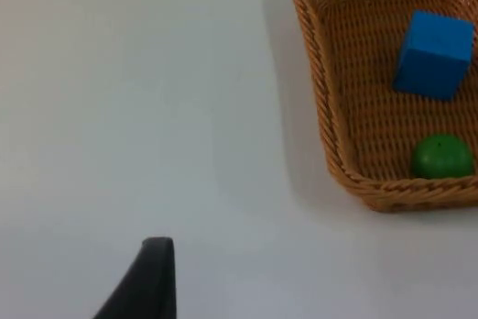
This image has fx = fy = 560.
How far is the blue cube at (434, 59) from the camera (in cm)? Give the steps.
Real span ≈ 6.9 cm
Endpoints: (426, 96), (444, 16)
Span in the image = √((444 - 426)² + (96 - 16)²) = 82 px
Distance from the camera = focal length · real span / span in the image = 560 · 6.9 / 82 = 47.1 cm
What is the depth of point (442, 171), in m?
0.409
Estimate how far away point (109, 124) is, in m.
0.512
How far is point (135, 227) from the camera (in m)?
0.443
